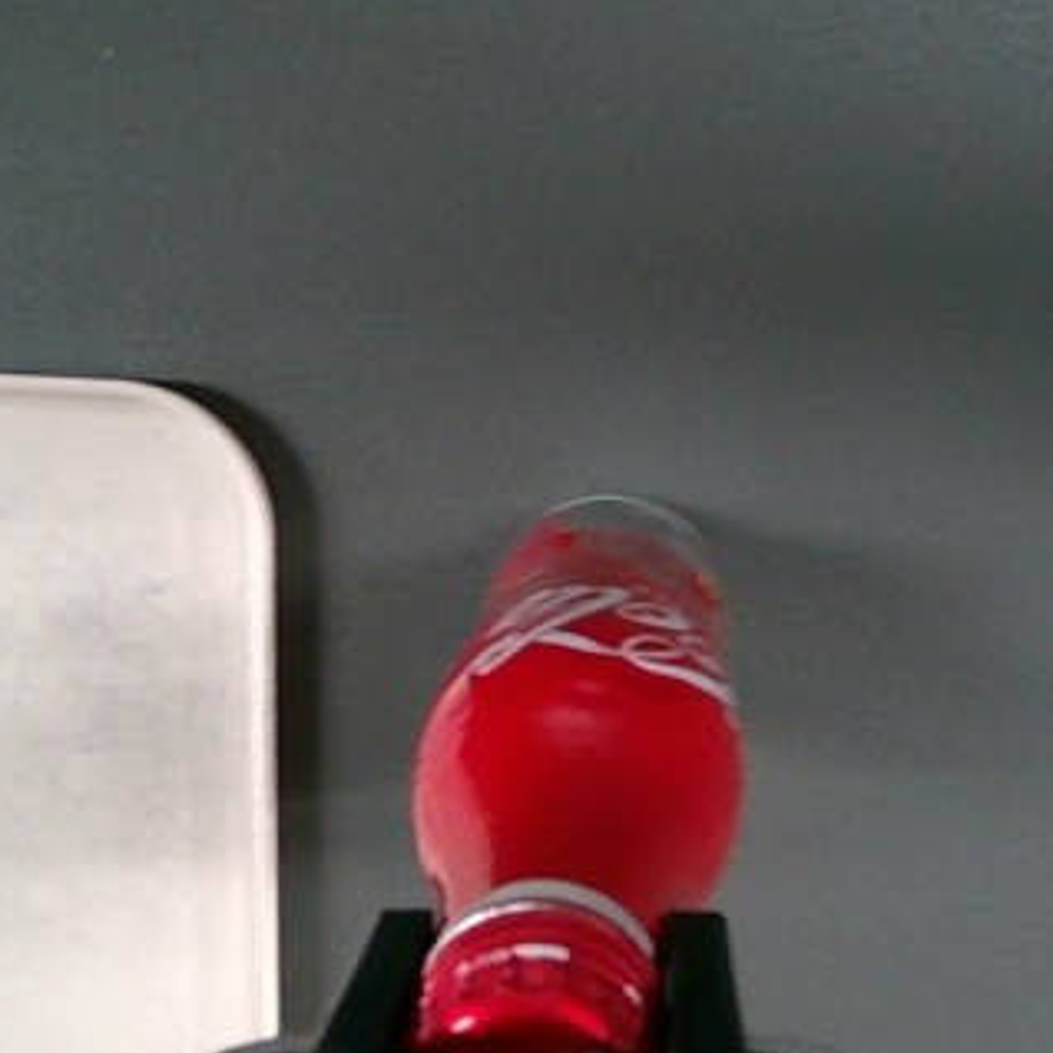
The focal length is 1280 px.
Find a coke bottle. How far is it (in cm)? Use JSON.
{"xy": [577, 786], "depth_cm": 16.4}
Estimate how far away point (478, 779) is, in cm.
16.8
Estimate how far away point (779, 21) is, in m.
0.266
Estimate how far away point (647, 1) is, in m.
0.265
